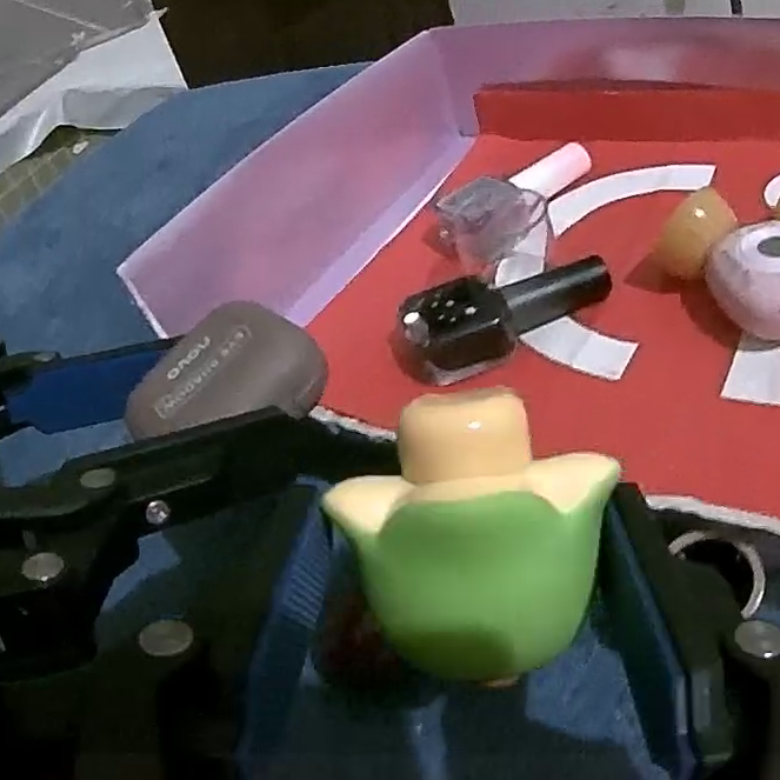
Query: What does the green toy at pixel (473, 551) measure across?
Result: 3.8 cm
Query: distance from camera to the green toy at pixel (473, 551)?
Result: 10.0 cm
